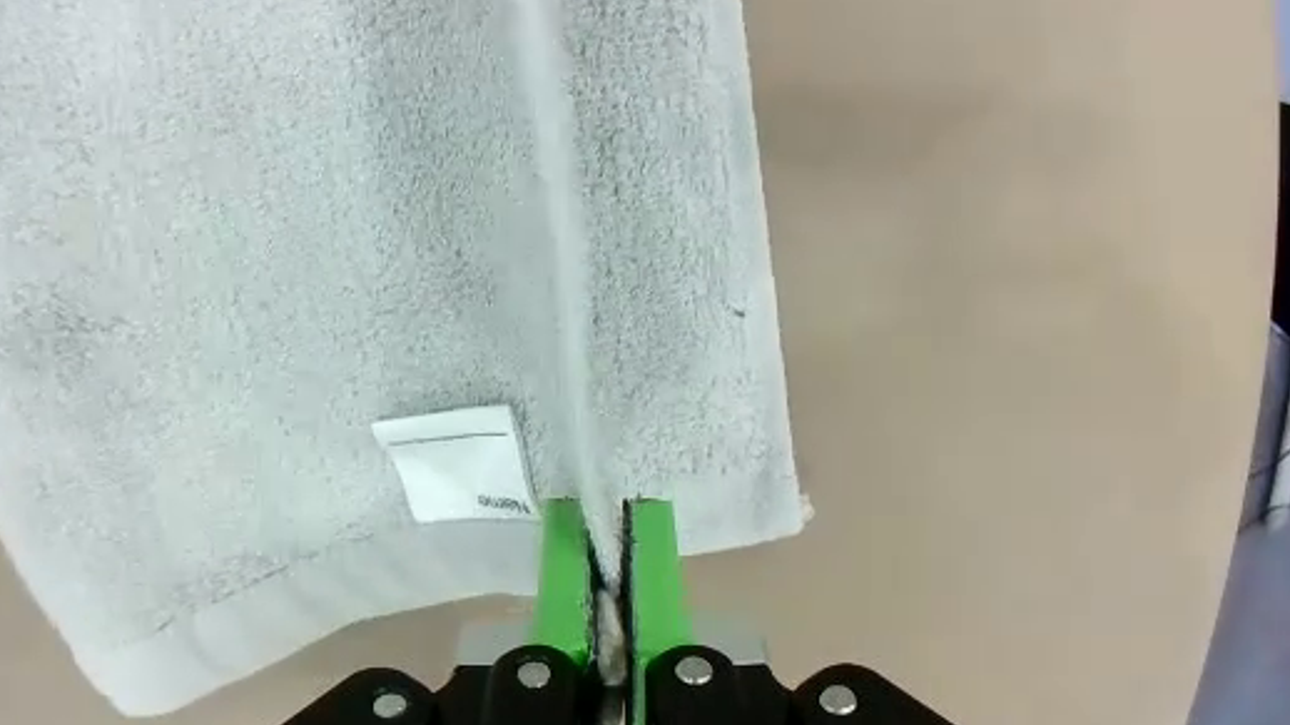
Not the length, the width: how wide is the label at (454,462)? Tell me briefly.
To grasp the label at (454,462), the gripper must open about 1.0 inches.
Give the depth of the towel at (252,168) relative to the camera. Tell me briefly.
Seen from the camera, the towel at (252,168) lies at a depth of 6.4 inches.
